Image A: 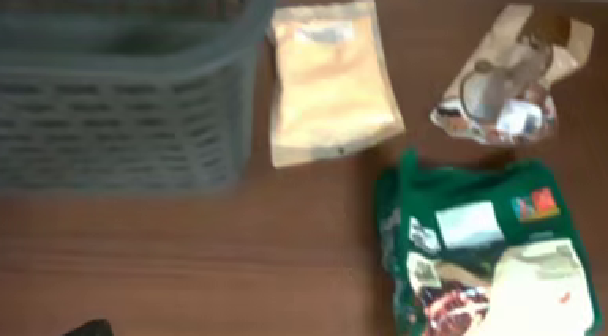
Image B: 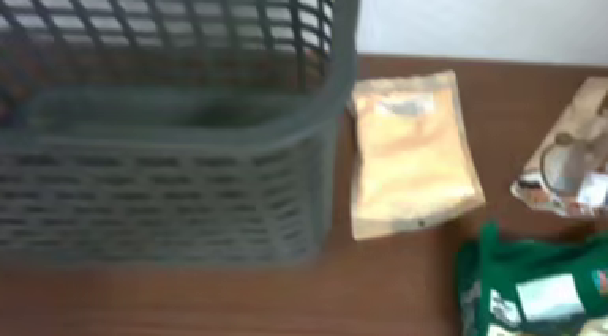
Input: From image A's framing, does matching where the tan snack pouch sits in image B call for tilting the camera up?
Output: Yes
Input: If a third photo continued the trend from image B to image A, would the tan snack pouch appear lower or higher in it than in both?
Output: Higher
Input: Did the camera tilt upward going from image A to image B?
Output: Yes
